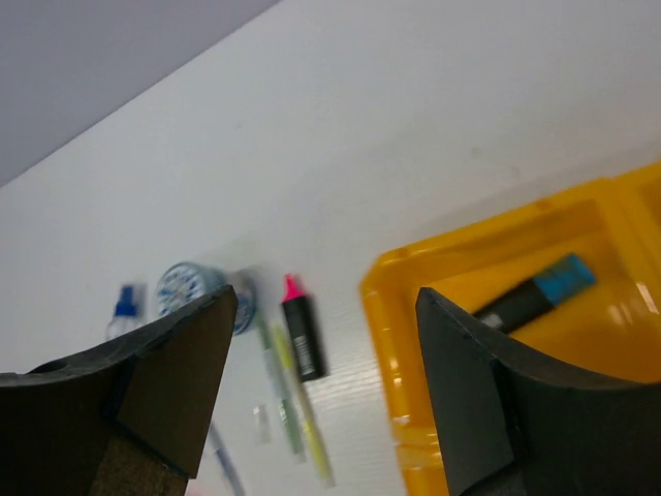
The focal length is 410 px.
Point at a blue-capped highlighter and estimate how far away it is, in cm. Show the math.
Location: (532, 295)
Edge pixels: (525, 280), (545, 313)
Apparent size = √((545 − 525)² + (313 − 280)²) = 39 px
Physical size ≈ 2.6 cm
Depth = focal length × physical size / apparent size = 410 × 2.6 / 39 = 27.3 cm
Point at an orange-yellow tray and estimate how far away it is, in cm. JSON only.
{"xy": [384, 310], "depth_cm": 29.9}
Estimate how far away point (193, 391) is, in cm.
10.9
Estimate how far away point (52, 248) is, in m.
0.60
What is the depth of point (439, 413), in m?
0.11
